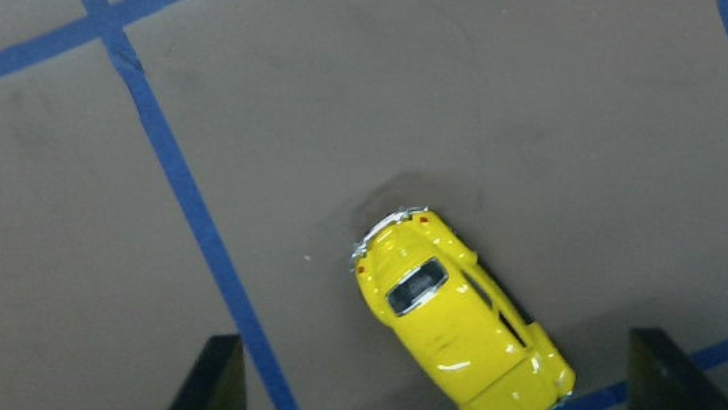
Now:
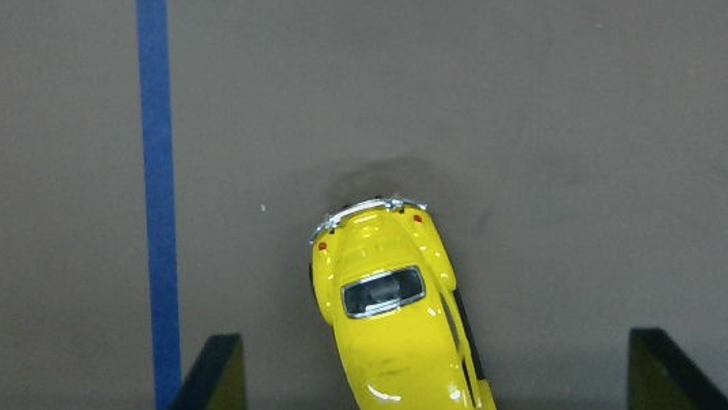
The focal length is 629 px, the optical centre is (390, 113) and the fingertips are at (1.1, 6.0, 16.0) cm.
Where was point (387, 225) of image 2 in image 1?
[402, 234]
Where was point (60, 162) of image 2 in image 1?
[144, 284]
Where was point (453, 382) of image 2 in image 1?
[498, 333]
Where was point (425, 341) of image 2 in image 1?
[461, 311]
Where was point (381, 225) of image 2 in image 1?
[398, 236]
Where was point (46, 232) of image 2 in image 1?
[155, 338]
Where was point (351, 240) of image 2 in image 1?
[380, 256]
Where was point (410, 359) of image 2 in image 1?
[455, 330]
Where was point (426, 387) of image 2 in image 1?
[477, 346]
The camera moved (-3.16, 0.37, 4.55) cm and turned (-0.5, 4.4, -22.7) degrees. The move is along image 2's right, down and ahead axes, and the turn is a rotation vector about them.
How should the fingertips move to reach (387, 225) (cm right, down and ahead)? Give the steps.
In image 1: (402, 234)
Lens distortion: small
Without the rotation = (402, 234) rotated by (0.5, -4.4, 22.7) degrees = (308, 215)
Parallax in x = 308 - 387 = -79 px
Pixels from centre = 308 - 390 = -82 px
Depth = (focal length * move right - pixels from centre * move ahead) / parallax = (629 * (-3.16) - (-82) * 4.55) / (-79) = (-1987.64 - (-373.1)) / (-79) = -1614.54 / (-79) = 20.4 cm
Right of the camera = (x - centre x) * depth / focal length = (387 - 390) * 20.4 / 629 = -0.1 cm
Down from the camera = (y - centre y) * depth / focal length = (225 - 113) * 20.4 / 629 = 3.6 cm
Offset = (right, down, depth) - fingertips = (-0.1, 3.6, 20.4) - (1.1, 6.0, 16.0) = (-1.2, -2.4, 4.4) cm
Between the fingers? no
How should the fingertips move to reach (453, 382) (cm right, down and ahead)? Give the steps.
In image 1: (498, 333)
Lens distortion: small
Without the rotation = (498, 333) rotated by (0.5, -4.4, 22.7) degrees = (359, 341)
Parallax in x = 359 - 453 = -94 px
Pixels from centre = 359 - 390 = -31 px
Depth = (focal length * move right - pixels from centre * move ahead) / parallax = (629 * (-3.16) - (-31) * 4.55) / (-94) = (-1987.64 - (-141.05)) / (-94) = -1846.59 / (-94) = 19.6 cm
Right of the camera = (x - centre x) * depth / focal length = (453 - 390) * 19.6 / 629 = 2.0 cm
Down from the camera = (y - centre y) * depth / focal length = (382 - 113) * 19.6 / 629 = 8.4 cm
Offset = (right, down, depth) - fingertips = (2.0, 8.4, 19.6) - (1.1, 6.0, 16.0) = (0.9, 2.4, 3.6) cm
Between the fingers? no
